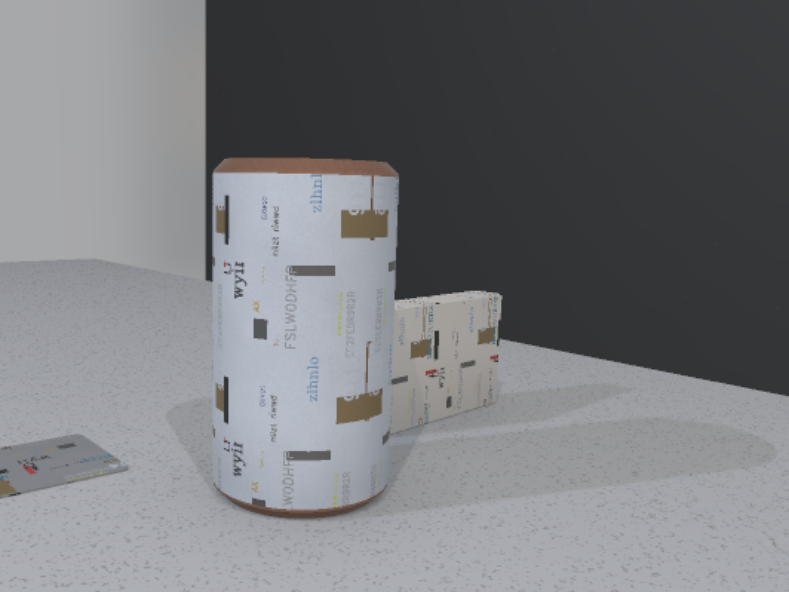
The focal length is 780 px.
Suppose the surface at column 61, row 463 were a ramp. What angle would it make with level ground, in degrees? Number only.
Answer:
0
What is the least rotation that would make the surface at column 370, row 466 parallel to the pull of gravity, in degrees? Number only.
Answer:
0
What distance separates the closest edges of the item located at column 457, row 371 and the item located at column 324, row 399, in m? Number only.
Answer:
0.036
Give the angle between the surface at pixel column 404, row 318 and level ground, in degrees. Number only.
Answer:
90
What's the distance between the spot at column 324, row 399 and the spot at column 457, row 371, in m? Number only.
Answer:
0.149
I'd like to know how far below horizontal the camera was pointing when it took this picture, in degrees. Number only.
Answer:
8
